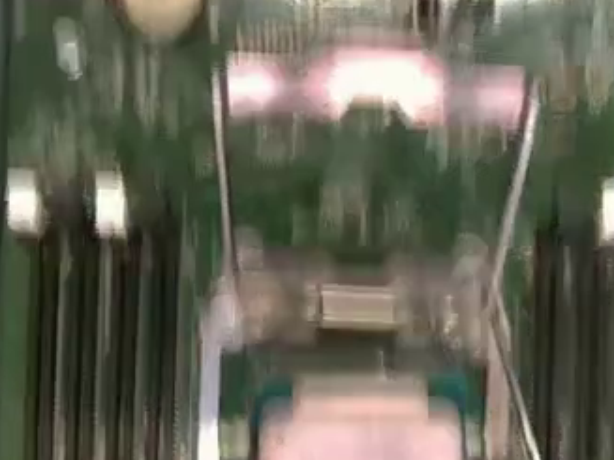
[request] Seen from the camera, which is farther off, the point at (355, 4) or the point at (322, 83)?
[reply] The point at (355, 4)
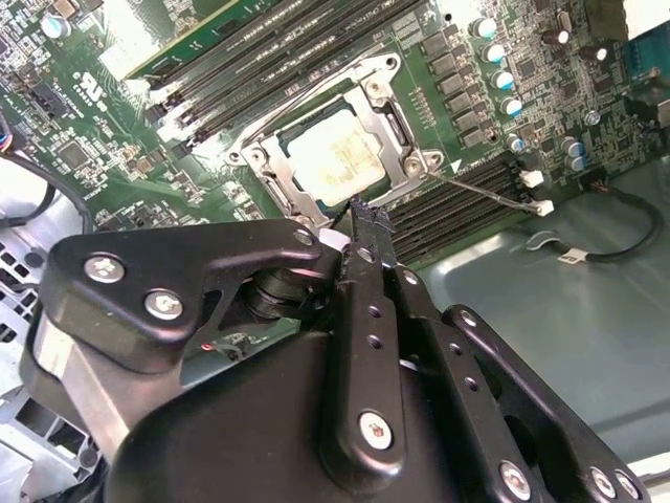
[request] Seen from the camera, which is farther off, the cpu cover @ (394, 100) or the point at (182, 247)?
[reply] The cpu cover @ (394, 100)
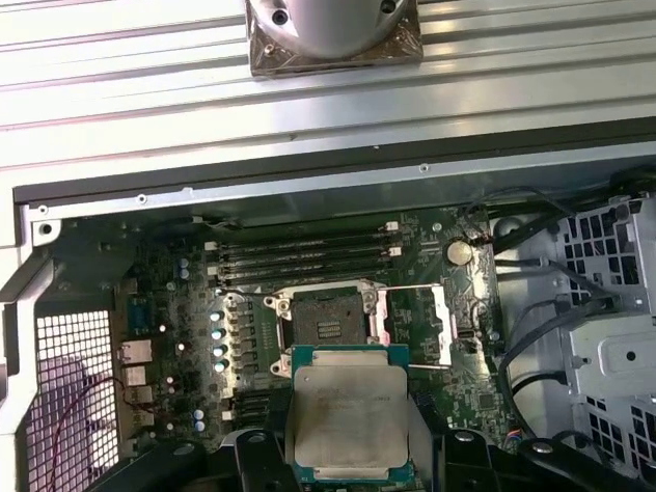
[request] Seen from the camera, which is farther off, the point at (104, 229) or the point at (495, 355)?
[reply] The point at (495, 355)
